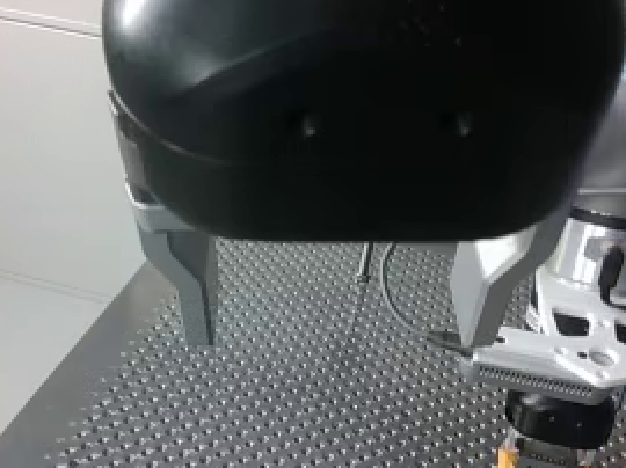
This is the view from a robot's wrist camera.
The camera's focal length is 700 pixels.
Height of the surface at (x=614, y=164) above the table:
31.0 centimeters
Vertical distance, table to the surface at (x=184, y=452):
0.0 centimeters
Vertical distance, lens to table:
47.1 centimeters
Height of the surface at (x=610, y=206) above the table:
28.7 centimeters
